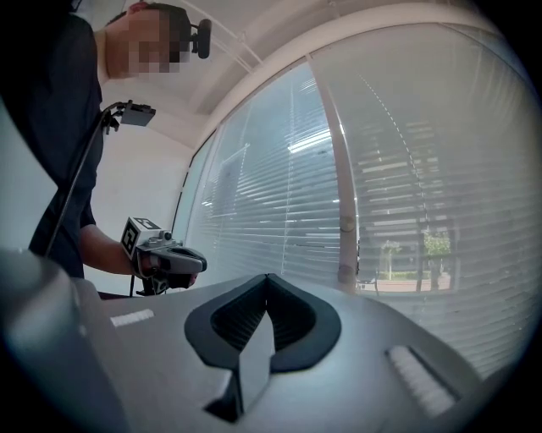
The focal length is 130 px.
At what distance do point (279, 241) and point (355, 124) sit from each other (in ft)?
1.287

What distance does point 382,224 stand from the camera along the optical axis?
19.6 centimetres

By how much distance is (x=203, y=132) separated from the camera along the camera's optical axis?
1.645 m

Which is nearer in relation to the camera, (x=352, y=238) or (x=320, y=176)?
(x=352, y=238)

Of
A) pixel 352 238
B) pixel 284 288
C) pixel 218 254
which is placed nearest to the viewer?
pixel 284 288

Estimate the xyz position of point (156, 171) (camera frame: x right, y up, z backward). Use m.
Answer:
(-1.485, 0.542, -1.342)

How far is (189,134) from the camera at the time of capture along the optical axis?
1.681 m

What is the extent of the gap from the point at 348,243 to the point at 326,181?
0.529ft

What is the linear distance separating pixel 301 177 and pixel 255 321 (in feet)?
1.183

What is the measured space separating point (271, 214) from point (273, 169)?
0.558 ft

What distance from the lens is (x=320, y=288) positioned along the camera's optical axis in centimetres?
25.0

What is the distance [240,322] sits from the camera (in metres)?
0.069

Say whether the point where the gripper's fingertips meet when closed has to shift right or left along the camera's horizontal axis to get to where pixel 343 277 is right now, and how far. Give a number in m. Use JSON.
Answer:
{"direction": "right", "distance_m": 0.155}

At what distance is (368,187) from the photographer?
0.748ft

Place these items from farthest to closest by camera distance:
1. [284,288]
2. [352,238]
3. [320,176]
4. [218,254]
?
[218,254]
[320,176]
[352,238]
[284,288]

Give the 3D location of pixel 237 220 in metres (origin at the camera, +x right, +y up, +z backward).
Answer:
(-0.129, -0.034, -0.527)

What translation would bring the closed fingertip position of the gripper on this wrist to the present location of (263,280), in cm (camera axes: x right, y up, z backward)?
(0.3, -0.2, 1.1)

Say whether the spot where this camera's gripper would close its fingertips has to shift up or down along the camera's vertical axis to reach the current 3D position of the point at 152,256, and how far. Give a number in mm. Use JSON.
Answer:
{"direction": "down", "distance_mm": 28}

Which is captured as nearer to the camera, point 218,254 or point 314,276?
point 314,276

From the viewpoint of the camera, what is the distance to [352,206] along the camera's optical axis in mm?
243

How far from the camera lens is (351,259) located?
218 millimetres

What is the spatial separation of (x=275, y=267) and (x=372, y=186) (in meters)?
0.316

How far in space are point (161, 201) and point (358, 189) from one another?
194.3cm

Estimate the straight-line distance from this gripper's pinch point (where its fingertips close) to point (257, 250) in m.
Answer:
0.315

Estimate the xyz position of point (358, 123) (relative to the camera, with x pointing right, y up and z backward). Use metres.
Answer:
(0.243, 0.240, -0.262)

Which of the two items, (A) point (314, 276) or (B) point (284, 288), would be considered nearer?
(B) point (284, 288)

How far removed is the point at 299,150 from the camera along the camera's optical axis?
1.297 feet
